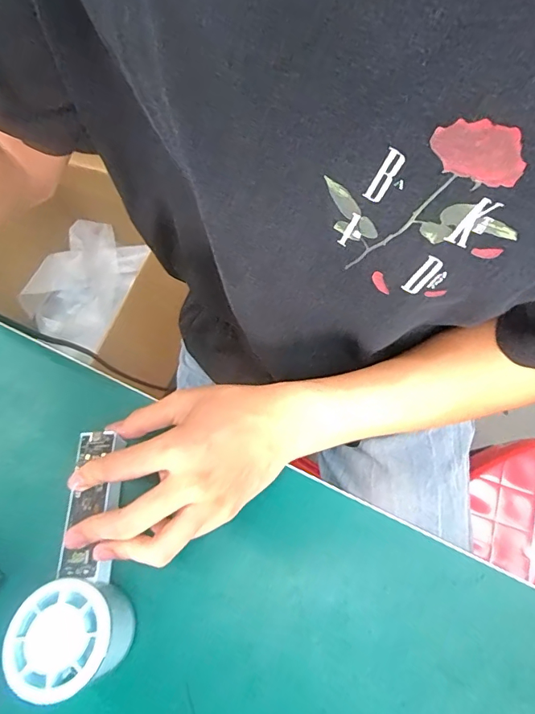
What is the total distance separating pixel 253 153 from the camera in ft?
0.774

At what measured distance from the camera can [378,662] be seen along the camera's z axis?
304 millimetres

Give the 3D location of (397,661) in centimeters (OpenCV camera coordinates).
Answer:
(8.5, 19.7, 30.3)

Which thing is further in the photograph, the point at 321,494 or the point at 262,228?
the point at 321,494

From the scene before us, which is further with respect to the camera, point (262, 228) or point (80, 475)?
point (80, 475)

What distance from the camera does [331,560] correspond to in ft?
1.078

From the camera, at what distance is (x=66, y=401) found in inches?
15.04

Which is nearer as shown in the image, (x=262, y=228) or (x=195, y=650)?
(x=262, y=228)

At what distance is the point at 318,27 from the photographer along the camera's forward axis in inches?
6.49

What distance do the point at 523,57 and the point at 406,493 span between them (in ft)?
1.278

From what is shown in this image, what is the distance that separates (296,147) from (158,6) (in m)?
0.084

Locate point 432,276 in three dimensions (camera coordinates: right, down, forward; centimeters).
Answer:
(9.0, -4.4, 24.2)

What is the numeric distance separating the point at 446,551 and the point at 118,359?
632 mm

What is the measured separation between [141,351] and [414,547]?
0.613 metres

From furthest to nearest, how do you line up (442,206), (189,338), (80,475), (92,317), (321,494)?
(92,317) > (189,338) > (321,494) > (80,475) > (442,206)

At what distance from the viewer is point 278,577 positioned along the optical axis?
0.328 meters

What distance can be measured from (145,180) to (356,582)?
1.111ft

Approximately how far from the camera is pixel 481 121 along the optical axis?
0.555 ft

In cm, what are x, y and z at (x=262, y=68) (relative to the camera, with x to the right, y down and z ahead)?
(-0.2, -12.6, 19.3)

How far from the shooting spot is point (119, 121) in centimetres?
30.1

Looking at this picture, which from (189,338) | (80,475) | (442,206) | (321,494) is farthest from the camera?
(189,338)

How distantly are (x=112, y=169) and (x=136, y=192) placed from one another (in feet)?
0.088

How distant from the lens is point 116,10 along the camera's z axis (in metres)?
0.214
